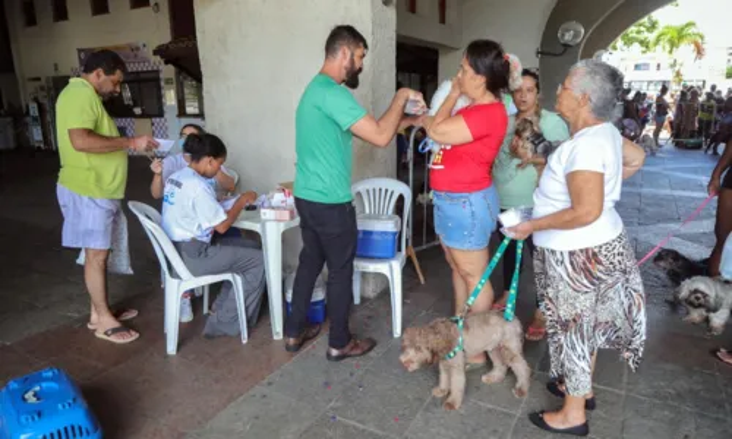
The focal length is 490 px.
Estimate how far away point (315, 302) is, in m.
3.256
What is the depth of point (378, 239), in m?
3.088
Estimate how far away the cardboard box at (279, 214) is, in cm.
296.3
